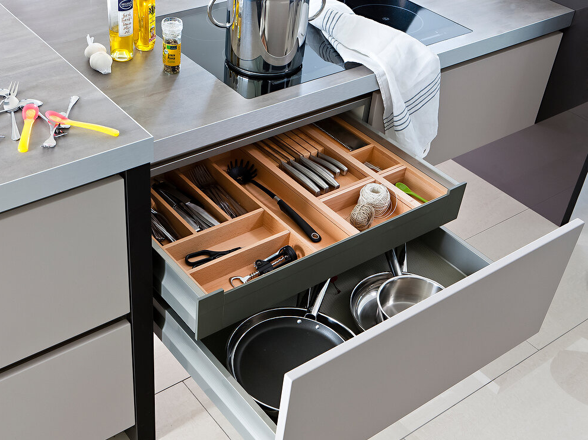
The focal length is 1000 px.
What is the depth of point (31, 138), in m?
1.960
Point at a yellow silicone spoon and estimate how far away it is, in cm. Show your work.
Pixel: (80, 124)
Edges: (44, 113), (118, 134)
Span in pixels = sqrt((118 - 44)^2 + (134 - 113)^2) = 77 px
Actual span: about 15.2 cm
Depth = focal length * actual span / span in pixels = 1000 * 15.2 / 77 = 197.4 cm
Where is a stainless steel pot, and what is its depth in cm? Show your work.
Pixel: (403, 289)
Edges: (377, 302), (428, 278)
Span in pixels = sqrt((428 - 377)^2 + (302 - 278)^2) = 56 px
Actual span: about 13.8 cm
Depth = focal length * actual span / span in pixels = 1000 * 13.8 / 56 = 246.4 cm
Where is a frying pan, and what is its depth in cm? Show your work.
Pixel: (280, 347)
Edges: (235, 378), (327, 315)
Span in pixels = sqrt((327 - 235)^2 + (378 - 315)^2) = 112 px
Actual span: about 26.5 cm
Depth = focal length * actual span / span in pixels = 1000 * 26.5 / 112 = 236.6 cm
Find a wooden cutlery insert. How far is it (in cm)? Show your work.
Pixel: (268, 214)
Edges: (161, 245), (417, 169)
Span in pixels = sqrt((417 - 161)^2 + (245 - 169)^2) = 267 px
Actual span: about 63.2 cm
Depth = focal length * actual span / span in pixels = 1000 * 63.2 / 267 = 236.7 cm
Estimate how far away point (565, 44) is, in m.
2.983
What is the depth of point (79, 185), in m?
1.957
